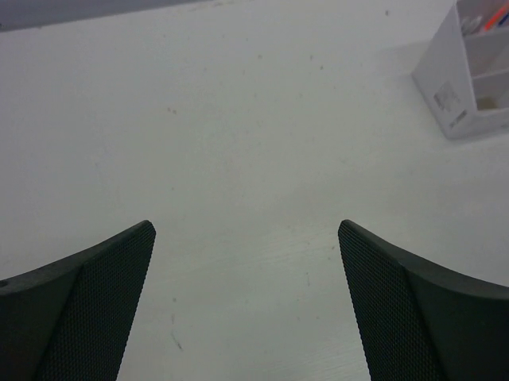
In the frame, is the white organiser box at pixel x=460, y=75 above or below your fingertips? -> above
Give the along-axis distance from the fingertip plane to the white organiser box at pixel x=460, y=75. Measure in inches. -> 12.6 inches
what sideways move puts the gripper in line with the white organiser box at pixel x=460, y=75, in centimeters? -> right: 28.8 centimeters
